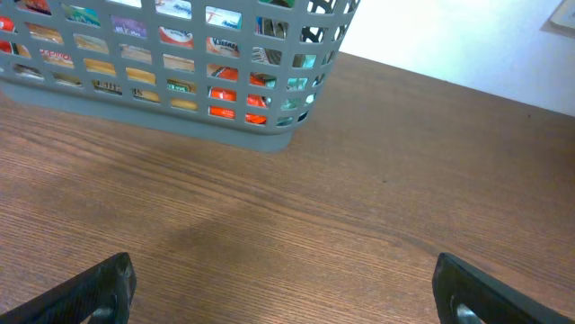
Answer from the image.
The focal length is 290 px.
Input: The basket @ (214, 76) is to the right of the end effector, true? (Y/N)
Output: N
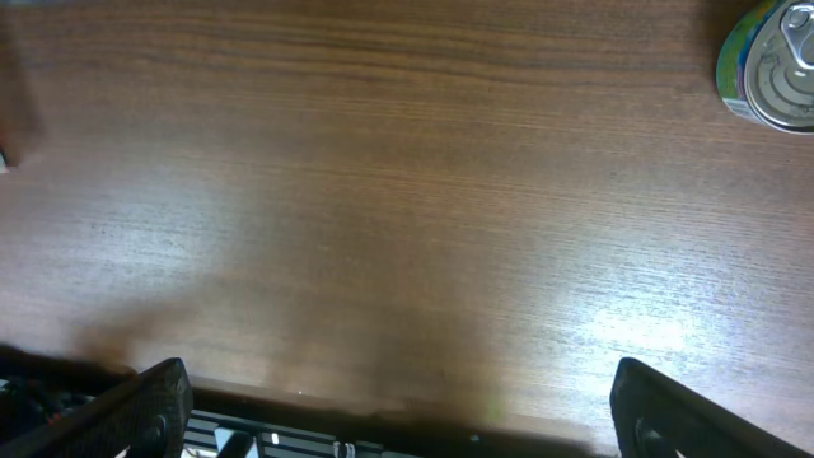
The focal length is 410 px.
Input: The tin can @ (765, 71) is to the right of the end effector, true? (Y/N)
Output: Y
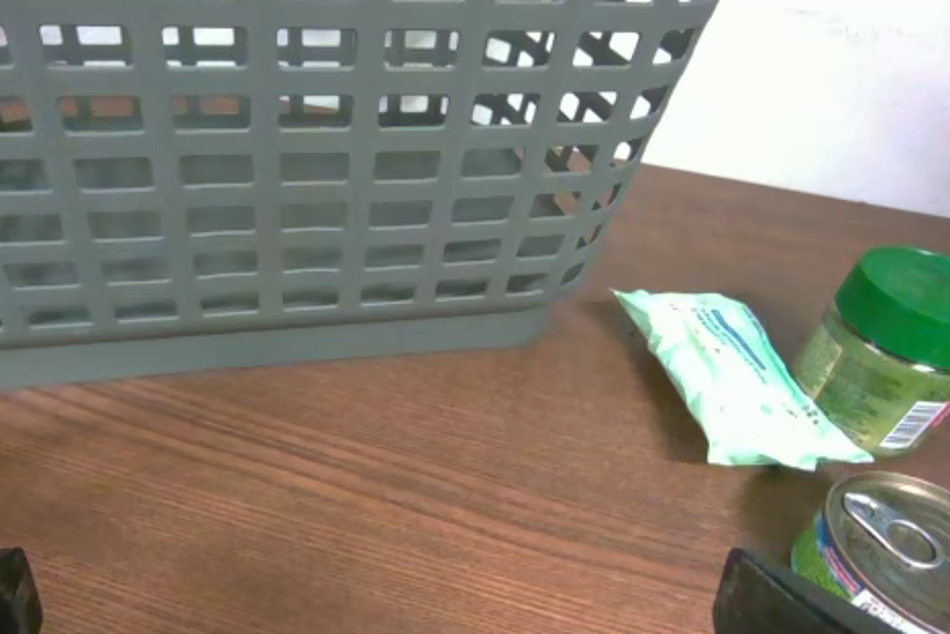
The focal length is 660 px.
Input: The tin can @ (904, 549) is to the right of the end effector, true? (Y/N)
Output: Y
